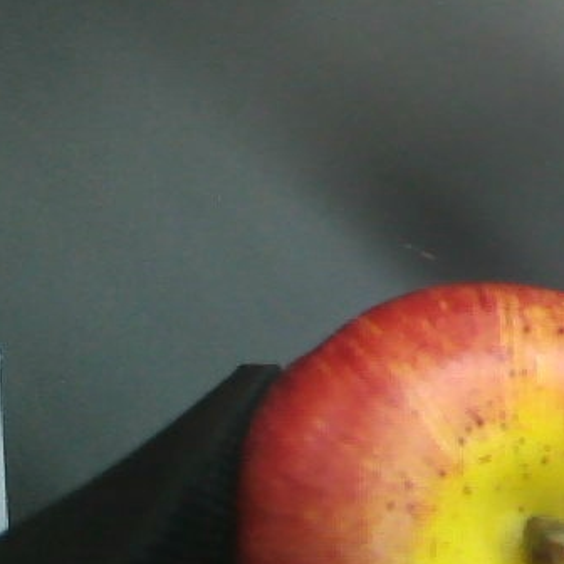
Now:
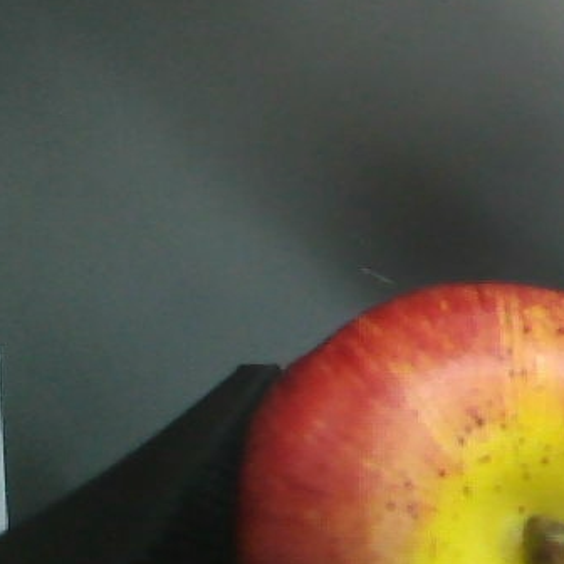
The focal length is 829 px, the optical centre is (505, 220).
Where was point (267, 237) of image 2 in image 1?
[310, 214]
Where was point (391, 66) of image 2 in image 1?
[428, 50]
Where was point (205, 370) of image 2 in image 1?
[253, 340]
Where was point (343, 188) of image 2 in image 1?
[383, 168]
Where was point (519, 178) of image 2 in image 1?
[556, 159]
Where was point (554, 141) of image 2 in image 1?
out of view
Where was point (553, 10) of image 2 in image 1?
out of view
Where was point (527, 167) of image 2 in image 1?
out of view
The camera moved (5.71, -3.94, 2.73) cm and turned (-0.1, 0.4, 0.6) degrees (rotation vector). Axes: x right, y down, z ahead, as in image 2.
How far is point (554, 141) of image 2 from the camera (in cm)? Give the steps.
Match in image 1: out of view, so can't triangulate
Depth: about 159.4 cm
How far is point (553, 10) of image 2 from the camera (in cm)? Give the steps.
Match in image 1: out of view, so can't triangulate
Depth: about 186.8 cm
